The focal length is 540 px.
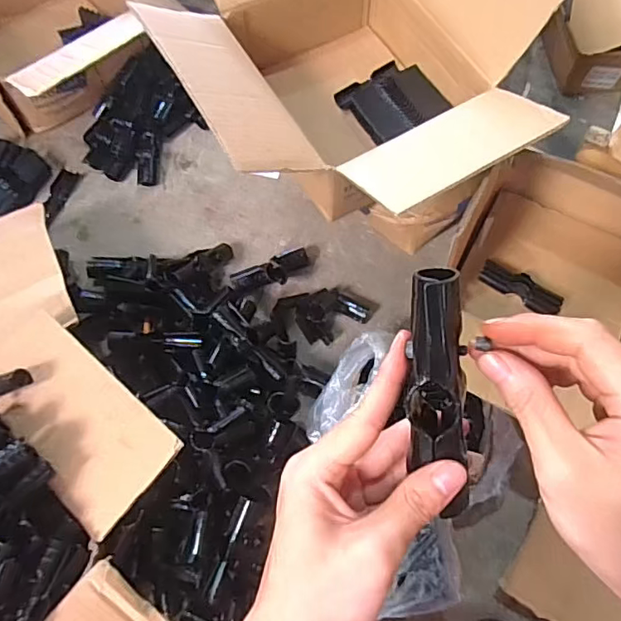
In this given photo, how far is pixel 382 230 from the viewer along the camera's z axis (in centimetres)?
89.4

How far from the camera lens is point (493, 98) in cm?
71.2

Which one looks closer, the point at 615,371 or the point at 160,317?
the point at 615,371

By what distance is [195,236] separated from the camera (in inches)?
37.30

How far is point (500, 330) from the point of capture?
0.822ft

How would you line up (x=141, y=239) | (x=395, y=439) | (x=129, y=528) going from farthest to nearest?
(x=141, y=239) → (x=129, y=528) → (x=395, y=439)

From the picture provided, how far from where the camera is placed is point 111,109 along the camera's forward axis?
1036 millimetres

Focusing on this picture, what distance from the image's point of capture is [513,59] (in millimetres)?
705

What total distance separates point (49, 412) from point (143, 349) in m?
0.18

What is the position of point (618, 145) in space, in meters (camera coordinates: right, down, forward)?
(0.458, -0.245, 0.765)

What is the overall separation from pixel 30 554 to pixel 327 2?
0.84 meters

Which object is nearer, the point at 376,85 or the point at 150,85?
the point at 376,85

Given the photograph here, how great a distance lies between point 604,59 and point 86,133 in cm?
95.8

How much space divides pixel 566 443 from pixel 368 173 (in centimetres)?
48.4

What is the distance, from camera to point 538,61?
1110mm

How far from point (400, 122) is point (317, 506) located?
69.9 cm

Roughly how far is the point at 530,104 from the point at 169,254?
599 mm

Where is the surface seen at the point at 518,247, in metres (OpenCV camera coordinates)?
(0.343, -0.104, 0.866)

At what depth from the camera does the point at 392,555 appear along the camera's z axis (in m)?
0.25

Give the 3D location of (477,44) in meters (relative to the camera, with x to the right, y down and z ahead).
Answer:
(0.236, -0.374, 0.736)

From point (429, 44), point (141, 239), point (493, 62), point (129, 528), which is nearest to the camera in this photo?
point (129, 528)

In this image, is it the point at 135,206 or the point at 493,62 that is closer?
the point at 493,62

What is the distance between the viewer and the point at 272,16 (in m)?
0.81
